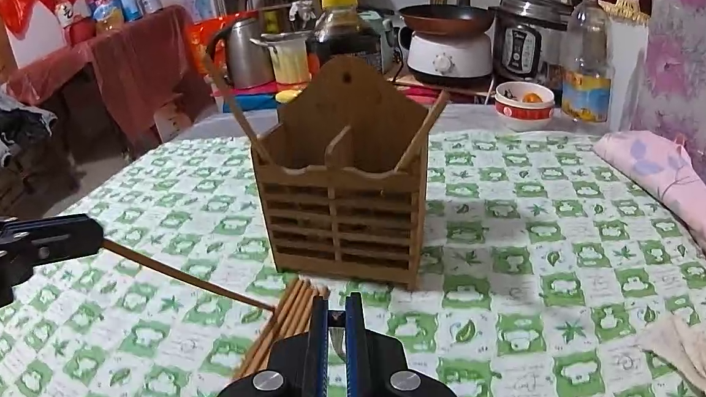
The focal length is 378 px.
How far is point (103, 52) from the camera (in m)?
1.413
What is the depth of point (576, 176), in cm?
46.8
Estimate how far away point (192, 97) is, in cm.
218.4
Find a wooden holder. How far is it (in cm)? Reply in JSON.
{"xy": [347, 212], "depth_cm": 32.0}
